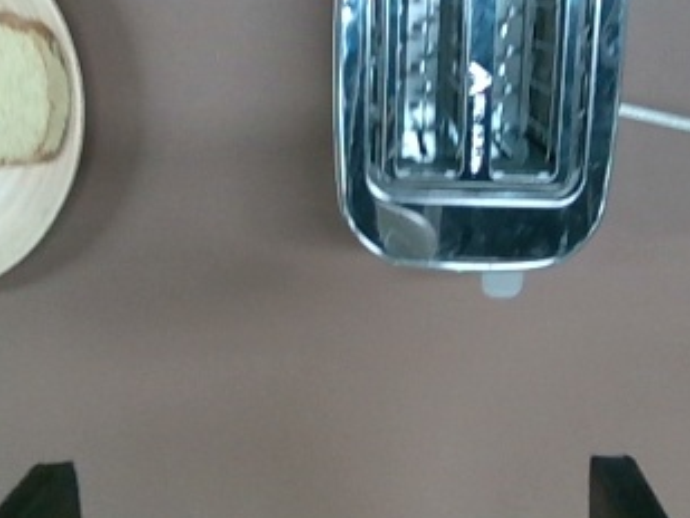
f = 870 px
Please report the distance between the lens and pixel (472, 400). Answer in millimetres. Pixel (472, 400) sits about 697 mm away.
What's the camera depth reading for pixel (516, 213)? Answer in millimetres. Around 469 mm.
I want to know how far pixel (5, 315) is from the camera. Answer in millimetres. Looks like 698 mm.
Looking from the camera, how much further away is pixel (626, 139) than pixel (362, 231)? Answer in millimetres. About 152 mm.
From where this photo was taken, how far away is pixel (516, 434)? Answer in millimetres. Pixel (516, 434) sits about 704 mm away.
Find the distance between pixel (606, 275) and the camera. Answer in millimetres. Roughly 662 mm from the viewpoint.
